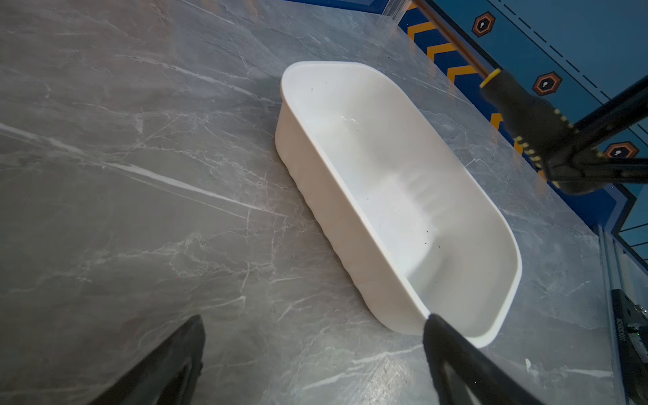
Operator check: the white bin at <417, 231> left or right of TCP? right
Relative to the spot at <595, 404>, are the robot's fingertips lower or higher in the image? higher
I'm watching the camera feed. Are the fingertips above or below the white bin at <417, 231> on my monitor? below
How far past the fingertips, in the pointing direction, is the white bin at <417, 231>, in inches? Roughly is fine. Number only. 6
